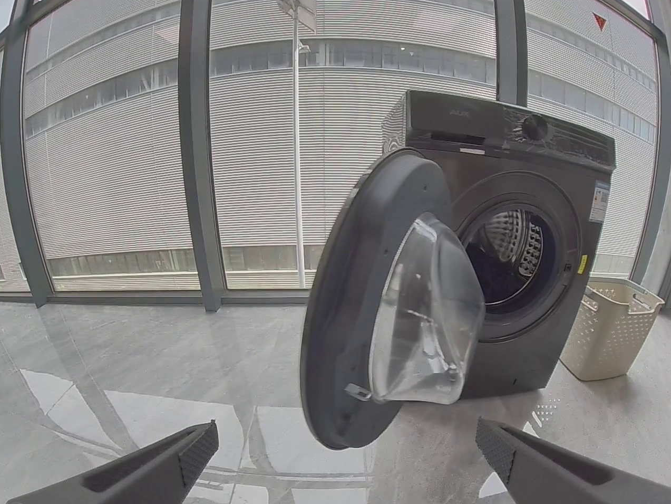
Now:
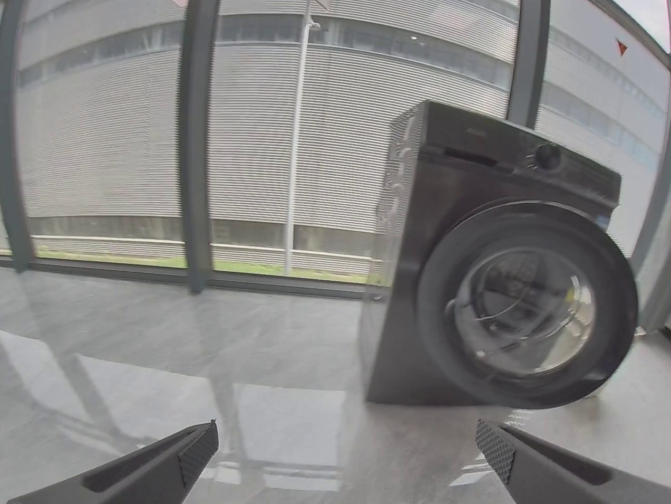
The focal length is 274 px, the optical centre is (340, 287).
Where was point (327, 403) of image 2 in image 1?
hidden
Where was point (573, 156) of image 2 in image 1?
[560, 124]
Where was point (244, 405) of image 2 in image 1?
[263, 413]
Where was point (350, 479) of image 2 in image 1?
[373, 479]
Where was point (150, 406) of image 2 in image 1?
[170, 420]
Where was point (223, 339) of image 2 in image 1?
[240, 352]
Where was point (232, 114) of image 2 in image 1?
[234, 143]
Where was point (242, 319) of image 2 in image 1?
[258, 332]
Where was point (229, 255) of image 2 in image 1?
[244, 279]
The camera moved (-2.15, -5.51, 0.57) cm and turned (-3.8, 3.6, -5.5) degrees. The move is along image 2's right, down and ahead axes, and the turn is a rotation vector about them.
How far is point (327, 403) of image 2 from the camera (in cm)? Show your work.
In image 1: hidden, so can't triangulate
Estimated depth ≈ 82.3 cm
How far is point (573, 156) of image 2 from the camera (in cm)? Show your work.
In image 1: (560, 124)
Lens distortion: too large to triangulate
Estimated depth ≈ 46.8 cm
